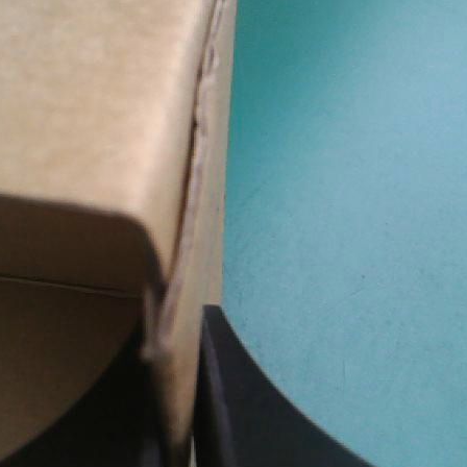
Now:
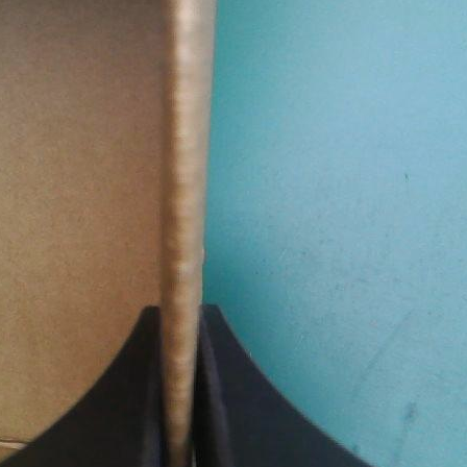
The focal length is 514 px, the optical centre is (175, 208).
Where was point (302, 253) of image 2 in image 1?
[414, 270]
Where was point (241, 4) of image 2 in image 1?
[368, 26]
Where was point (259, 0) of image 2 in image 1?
[387, 28]
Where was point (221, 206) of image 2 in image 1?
[323, 198]
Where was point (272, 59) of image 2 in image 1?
[396, 80]
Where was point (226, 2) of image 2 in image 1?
[354, 20]
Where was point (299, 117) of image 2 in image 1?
[421, 137]
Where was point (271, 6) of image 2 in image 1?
[399, 37]
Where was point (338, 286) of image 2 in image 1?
[454, 316]
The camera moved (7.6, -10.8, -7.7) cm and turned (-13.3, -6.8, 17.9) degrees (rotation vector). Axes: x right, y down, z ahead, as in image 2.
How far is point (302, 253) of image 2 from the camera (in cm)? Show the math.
Same point in image 1: (414, 270)
Lens distortion: small
Corrected for the turn = (414, 270) rotated by (13.3, 6.8, -17.9) degrees = (486, 59)
Shift in y = 59 - 253 = -194 px
Pixels from centre = 59 - 208 = -149 px
Depth = (focal length * move down - pixels from centre * move ahead) / shift = (514 * (-10.8) - (-149) * (-7.7)) / (-194) = (-5551.2 - 1147.3) / (-194) = -6698.5 / (-194) = 34.5 cm
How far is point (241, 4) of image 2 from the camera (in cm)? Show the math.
Same point in image 1: (368, 26)
Lens distortion: small
Corrected for the turn = (368, 26) rotated by (13.3, 6.8, -17.9) degrees = (373, -210)
Shift in y = -210 - 4 = -214 px
Pixels from centre = -210 - 208 = -418 px
Depth = (focal length * move down - pixels from centre * move ahead) / shift = (514 * (-10.8) - (-418) * (-7.7)) / (-214) = (-5551.2 - 3218.6) / (-214) = -8769.8 / (-214) = 41.0 cm
